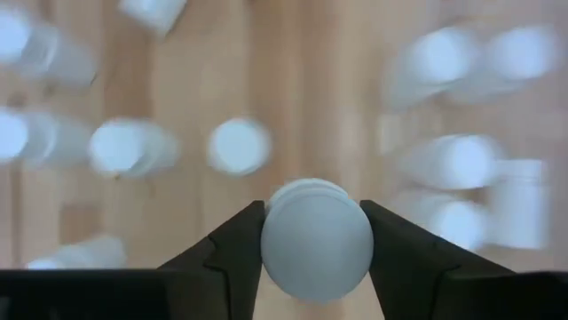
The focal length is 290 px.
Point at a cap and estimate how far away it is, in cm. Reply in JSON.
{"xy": [240, 140], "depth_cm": 19.5}
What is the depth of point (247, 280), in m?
0.077
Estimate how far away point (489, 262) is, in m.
0.061
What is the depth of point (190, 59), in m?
0.265
